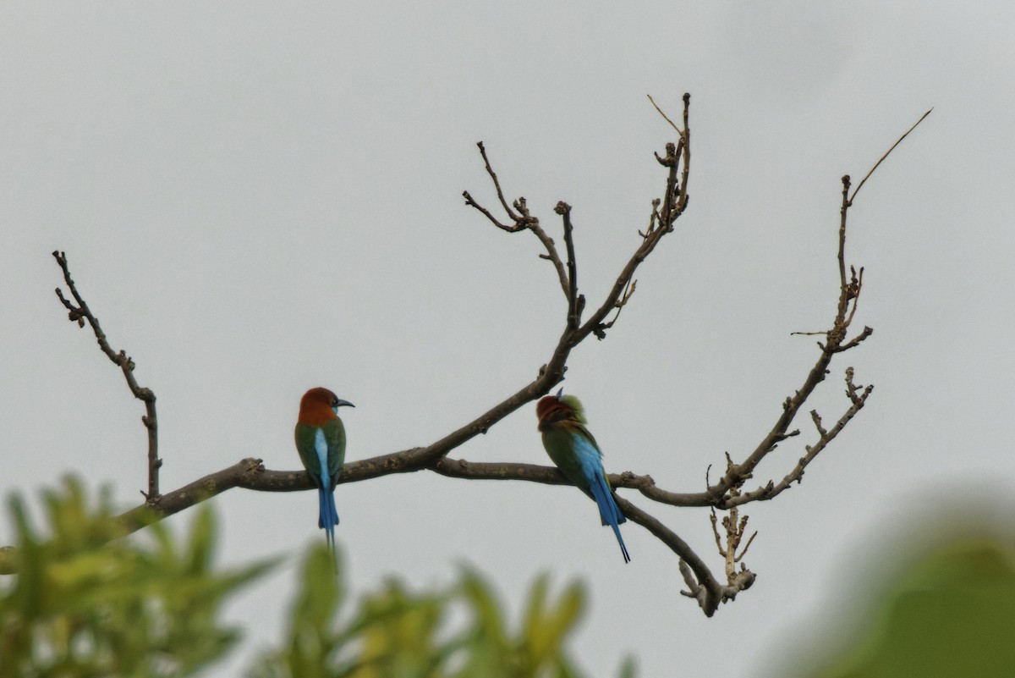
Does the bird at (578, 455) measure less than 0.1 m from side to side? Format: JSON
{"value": true}

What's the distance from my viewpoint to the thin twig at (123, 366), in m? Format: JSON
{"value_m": 1.74}

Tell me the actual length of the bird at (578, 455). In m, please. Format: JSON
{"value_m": 0.23}

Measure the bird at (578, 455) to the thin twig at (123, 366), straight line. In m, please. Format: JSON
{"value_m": 0.56}

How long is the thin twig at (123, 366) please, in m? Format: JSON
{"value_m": 0.29}

